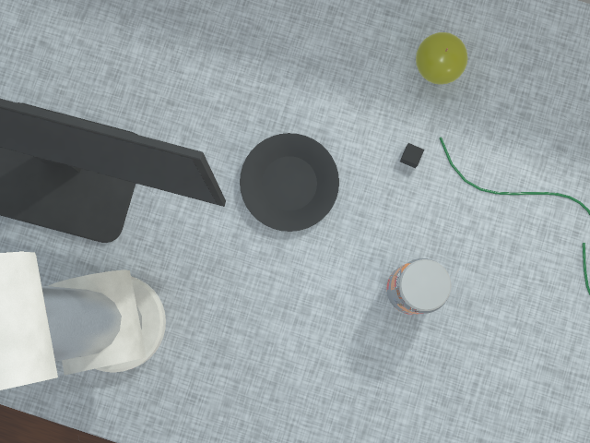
1. In this picture, how far from the camera is the monitor at (81, 190)? Roughly is fine.
1.3 metres
2. If I'm looking through this camera, how far away is the plate at (289, 182)? Roughly is fine.
1.3 metres
3. Let me know the depth of the jar at (418, 287). Roughly is fine.
1.1 metres
